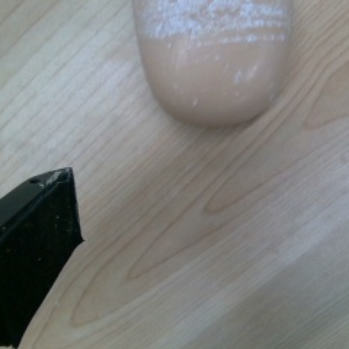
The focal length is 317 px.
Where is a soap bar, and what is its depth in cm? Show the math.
Position in the image: (216, 58)
Edges: (143, 63), (286, 63)
Apparent size = 286 - 143 = 143 px
Physical size ~ 5.3 cm
Distance = focal length * physical size / apparent size = 317 * 5.3 / 143 = 11.7 cm
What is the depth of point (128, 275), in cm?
15.2
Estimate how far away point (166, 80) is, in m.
0.114
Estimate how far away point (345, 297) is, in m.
0.153
